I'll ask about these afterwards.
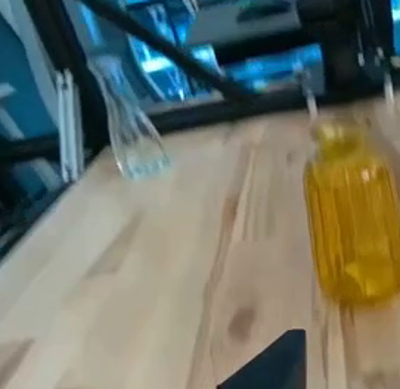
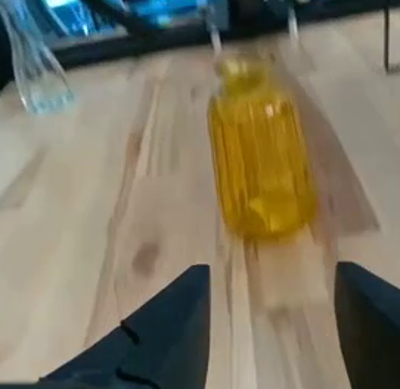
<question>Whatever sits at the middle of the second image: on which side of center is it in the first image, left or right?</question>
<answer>right</answer>
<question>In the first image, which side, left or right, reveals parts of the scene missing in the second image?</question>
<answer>left</answer>
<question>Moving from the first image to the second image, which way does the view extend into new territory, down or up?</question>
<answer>down</answer>
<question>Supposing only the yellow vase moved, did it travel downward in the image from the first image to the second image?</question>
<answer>no</answer>
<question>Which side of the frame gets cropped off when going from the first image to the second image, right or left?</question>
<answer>left</answer>
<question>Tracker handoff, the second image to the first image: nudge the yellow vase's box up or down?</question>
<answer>down</answer>
